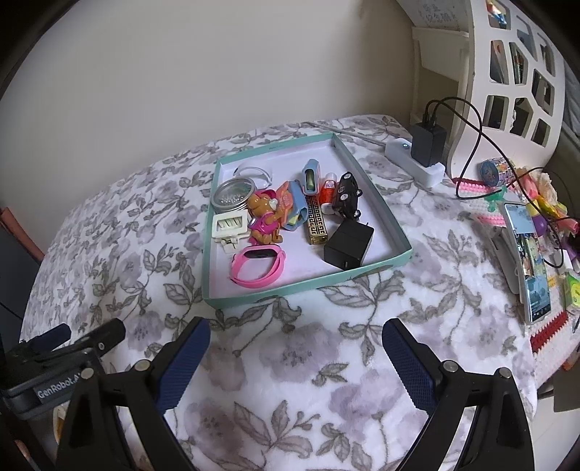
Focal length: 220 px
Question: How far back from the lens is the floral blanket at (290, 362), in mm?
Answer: Estimated at 199 millimetres.

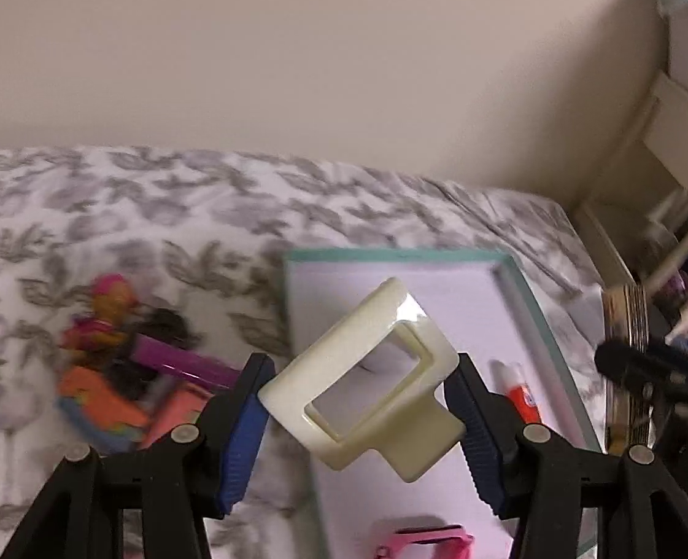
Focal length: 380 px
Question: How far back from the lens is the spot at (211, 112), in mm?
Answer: Estimated at 395 millimetres.

